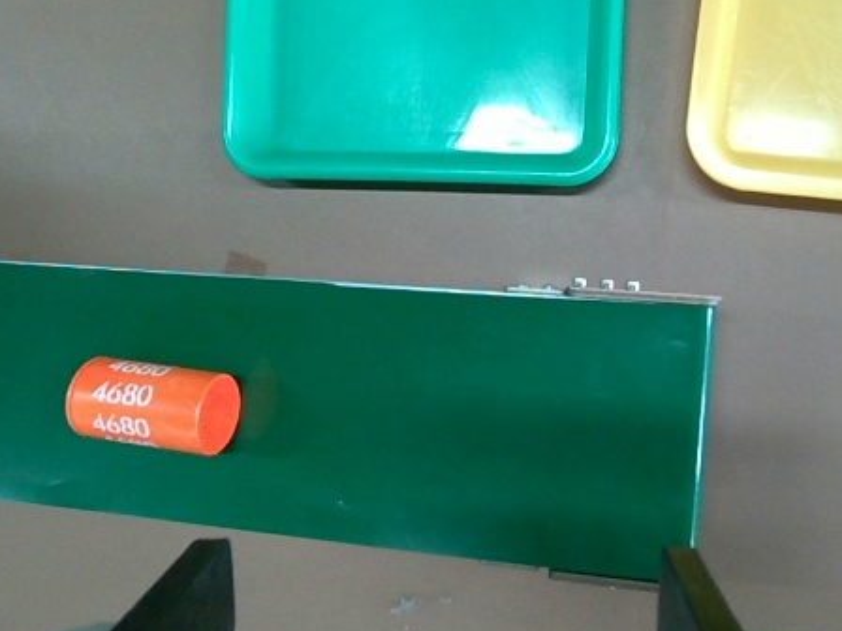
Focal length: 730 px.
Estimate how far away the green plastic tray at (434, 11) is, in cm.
46.4
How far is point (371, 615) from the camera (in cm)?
49.1
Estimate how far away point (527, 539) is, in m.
0.400
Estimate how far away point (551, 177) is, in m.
0.435
